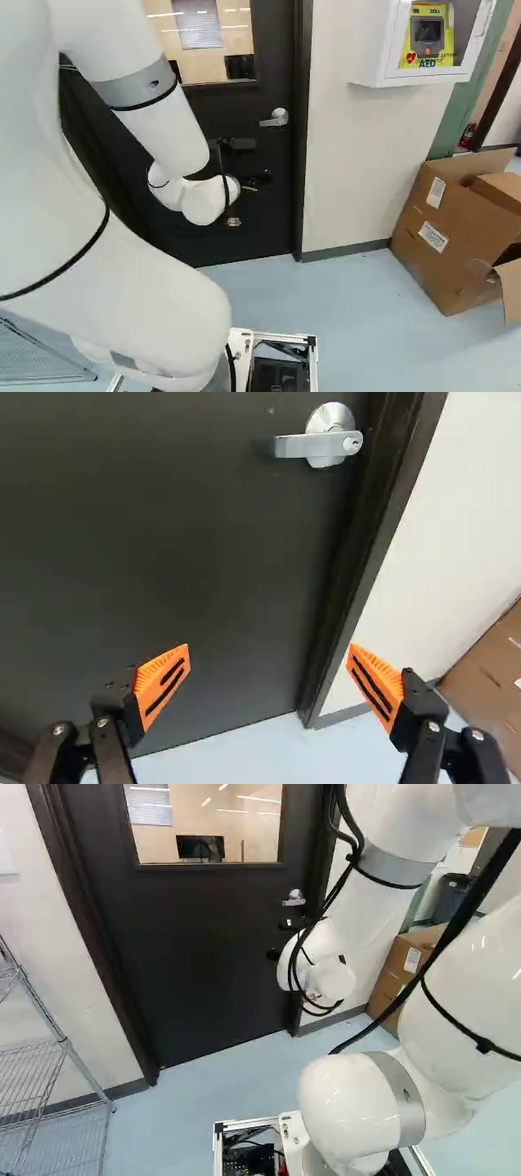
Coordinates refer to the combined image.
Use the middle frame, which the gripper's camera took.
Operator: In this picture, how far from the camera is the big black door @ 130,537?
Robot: 355mm
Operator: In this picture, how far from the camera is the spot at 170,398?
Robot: 275mm
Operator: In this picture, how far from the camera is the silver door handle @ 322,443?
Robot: 284mm
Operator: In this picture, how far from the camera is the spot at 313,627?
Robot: 620mm
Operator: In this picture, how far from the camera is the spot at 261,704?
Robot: 816mm
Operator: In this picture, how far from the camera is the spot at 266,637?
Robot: 588mm
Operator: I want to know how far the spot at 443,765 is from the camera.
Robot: 98mm
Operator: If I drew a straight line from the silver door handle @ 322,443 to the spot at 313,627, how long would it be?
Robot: 460mm
